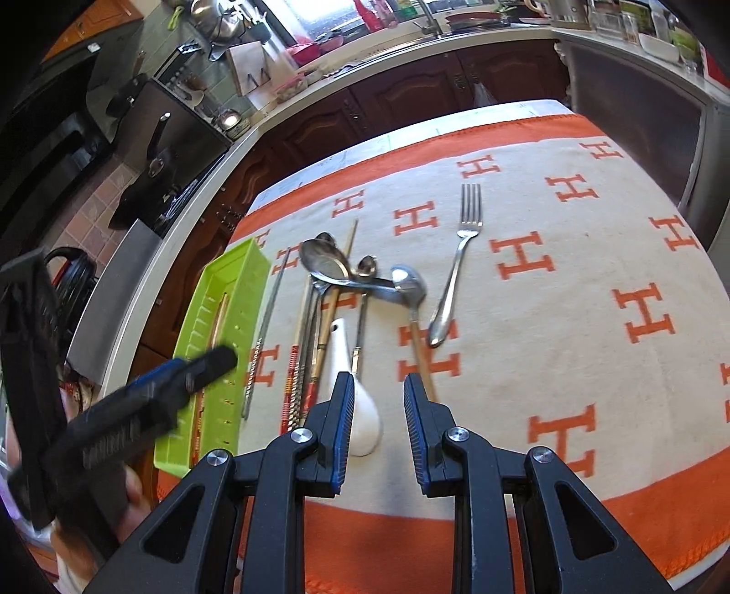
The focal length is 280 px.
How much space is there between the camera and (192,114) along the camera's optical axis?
58.9 centimetres

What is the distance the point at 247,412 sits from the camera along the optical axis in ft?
0.811

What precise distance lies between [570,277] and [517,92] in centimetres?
88.4

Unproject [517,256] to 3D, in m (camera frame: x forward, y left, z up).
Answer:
(0.207, -0.115, 0.047)

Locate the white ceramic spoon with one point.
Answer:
(361, 411)

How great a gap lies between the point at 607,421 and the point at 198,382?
0.781 ft

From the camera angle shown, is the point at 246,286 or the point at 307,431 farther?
the point at 246,286

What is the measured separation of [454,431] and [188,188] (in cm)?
97.7

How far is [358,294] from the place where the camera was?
0.858 ft

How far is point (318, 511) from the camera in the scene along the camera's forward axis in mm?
170

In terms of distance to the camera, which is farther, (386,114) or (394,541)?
(386,114)

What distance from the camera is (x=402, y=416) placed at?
0.185m

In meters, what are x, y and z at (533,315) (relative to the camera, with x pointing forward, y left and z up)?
(0.179, -0.112, -0.001)

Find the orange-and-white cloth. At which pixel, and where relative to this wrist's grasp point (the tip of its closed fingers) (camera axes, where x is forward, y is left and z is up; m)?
(570, 256), offset (0.055, -0.155, 0.082)

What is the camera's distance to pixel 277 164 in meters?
0.874

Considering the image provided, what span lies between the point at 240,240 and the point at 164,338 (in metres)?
0.251

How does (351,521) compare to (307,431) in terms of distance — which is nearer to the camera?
(307,431)

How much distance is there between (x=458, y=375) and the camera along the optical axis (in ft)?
0.600

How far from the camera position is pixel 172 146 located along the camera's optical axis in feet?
1.895
